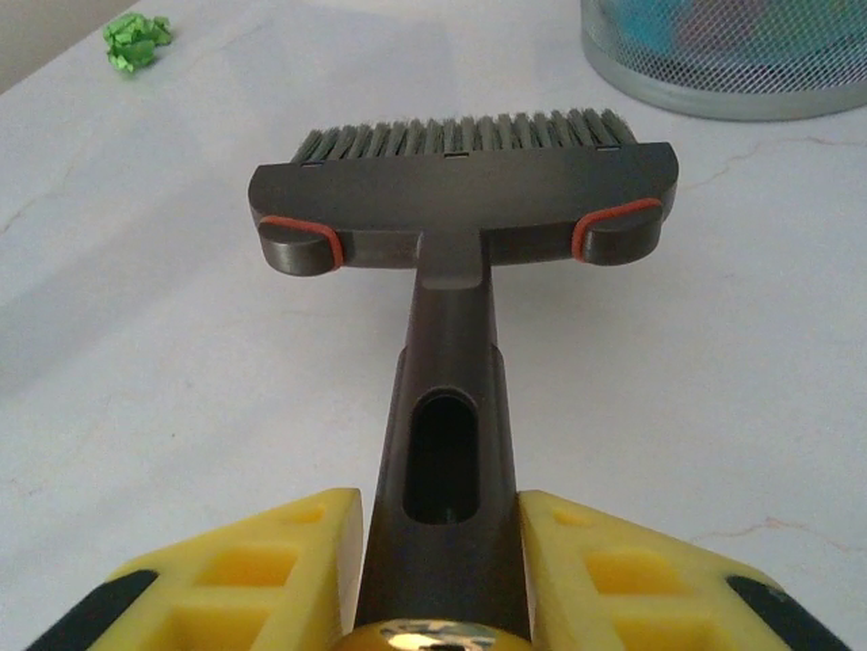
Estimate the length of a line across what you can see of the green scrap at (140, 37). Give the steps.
Physical size ≈ 6.7 cm
Edges: (107, 55), (170, 23)
Size in pixels = √((170 - 107)² + (55 - 23)²) = 71 px
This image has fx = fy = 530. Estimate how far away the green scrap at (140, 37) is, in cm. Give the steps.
Depth = focal length · physical size / size in pixels = 530 · 6.7 / 71 = 50.0 cm
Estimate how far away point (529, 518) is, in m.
0.080
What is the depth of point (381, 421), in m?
0.240
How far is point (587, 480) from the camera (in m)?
0.208
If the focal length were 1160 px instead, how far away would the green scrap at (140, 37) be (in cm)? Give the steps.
Depth = focal length · physical size / size in pixels = 1160 · 6.7 / 71 = 109.5 cm
